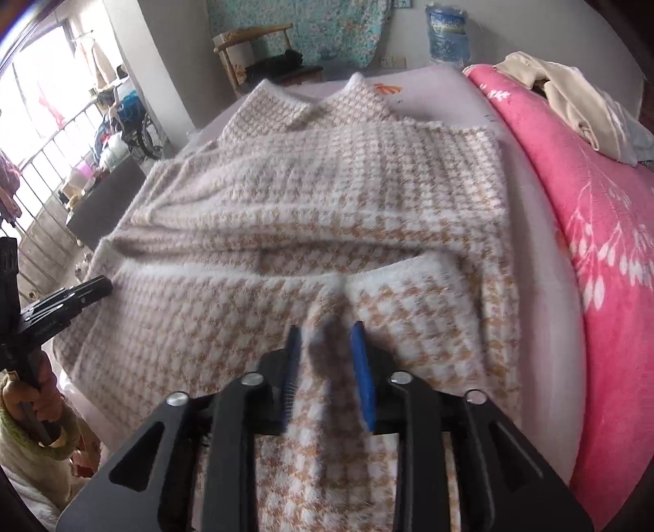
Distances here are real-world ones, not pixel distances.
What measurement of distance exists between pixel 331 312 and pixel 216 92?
6.032 feet

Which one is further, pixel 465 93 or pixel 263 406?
pixel 465 93

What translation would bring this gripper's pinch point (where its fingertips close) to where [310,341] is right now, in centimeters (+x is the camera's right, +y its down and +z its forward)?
(-0.8, 0.0, -0.4)

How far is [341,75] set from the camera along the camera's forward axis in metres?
1.296

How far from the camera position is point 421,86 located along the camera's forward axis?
0.352 metres

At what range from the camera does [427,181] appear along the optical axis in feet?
0.583

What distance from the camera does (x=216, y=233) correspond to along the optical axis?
7.16 inches

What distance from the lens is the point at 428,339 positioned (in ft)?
0.356

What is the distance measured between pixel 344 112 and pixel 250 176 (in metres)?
0.166

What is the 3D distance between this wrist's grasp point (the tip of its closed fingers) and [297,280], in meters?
0.040

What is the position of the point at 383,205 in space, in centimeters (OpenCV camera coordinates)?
(4.0, -4.5, 16.4)

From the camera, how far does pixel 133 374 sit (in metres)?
0.136

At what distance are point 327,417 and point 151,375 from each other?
123mm

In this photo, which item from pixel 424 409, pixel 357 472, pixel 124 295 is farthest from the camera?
pixel 124 295

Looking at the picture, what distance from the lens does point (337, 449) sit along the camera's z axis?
9.4 cm

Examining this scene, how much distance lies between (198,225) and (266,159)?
0.301 feet

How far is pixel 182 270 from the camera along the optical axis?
17.6 centimetres

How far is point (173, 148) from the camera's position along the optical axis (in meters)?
1.395

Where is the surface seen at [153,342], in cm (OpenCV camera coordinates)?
(-12.1, 5.1, 14.5)

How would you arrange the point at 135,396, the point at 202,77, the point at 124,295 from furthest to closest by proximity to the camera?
the point at 202,77
the point at 124,295
the point at 135,396

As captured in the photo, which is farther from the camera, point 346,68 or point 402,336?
point 346,68

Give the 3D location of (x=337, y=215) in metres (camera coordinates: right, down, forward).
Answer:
(0.009, -0.036, 0.161)

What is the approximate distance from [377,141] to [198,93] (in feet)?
5.364

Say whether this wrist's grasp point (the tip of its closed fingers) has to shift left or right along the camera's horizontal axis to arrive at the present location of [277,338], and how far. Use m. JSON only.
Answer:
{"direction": "left", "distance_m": 0.027}

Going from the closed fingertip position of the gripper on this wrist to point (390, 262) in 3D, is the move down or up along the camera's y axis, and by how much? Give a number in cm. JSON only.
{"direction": "up", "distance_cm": 4.2}

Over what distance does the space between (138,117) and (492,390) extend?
2.191m

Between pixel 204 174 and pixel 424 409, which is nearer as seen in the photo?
pixel 424 409
